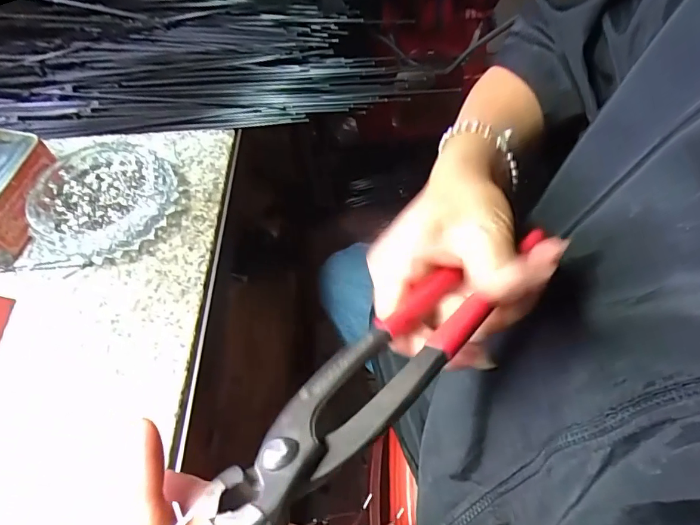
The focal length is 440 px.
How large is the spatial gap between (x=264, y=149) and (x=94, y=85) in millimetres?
674

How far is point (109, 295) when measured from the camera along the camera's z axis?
1.210 feet

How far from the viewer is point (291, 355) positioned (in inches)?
42.68

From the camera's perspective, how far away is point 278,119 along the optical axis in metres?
0.465

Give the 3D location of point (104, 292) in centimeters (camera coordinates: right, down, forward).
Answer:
(-20.8, 2.5, 37.1)

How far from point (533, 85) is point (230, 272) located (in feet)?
3.121

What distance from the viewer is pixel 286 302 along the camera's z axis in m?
1.119

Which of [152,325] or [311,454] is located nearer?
[311,454]

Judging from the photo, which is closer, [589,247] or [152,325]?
[589,247]

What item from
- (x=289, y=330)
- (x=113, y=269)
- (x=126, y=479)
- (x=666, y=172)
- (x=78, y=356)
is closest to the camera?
(x=666, y=172)

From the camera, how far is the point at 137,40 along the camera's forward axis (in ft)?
1.790

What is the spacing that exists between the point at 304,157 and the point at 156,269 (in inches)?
35.75

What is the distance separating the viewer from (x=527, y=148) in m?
0.303

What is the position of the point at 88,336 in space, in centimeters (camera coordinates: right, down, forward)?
(-20.9, 5.9, 35.0)

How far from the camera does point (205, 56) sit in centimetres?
51.2

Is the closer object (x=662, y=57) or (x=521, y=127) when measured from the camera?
(x=662, y=57)

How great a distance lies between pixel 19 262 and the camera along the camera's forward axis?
393 mm

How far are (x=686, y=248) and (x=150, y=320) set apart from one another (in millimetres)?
353

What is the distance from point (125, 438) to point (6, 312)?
0.530 feet

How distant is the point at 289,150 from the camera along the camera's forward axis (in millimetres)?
1189

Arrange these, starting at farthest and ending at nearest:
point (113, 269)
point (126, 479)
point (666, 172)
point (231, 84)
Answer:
point (231, 84) → point (113, 269) → point (126, 479) → point (666, 172)

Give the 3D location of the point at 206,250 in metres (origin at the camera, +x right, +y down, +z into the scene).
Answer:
(-0.126, -0.010, 0.384)

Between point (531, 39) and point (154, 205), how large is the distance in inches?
13.19
